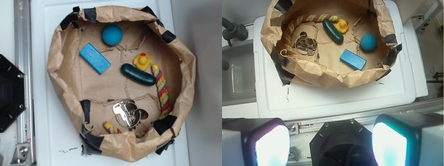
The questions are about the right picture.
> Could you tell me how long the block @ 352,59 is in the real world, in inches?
It's about 2.4 inches long.
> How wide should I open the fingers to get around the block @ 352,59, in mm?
32 millimeters
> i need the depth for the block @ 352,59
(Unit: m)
That's 0.276 meters.
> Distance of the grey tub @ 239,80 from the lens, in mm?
The grey tub @ 239,80 sits about 292 millimeters away.
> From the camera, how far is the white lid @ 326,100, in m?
About 0.283 meters.
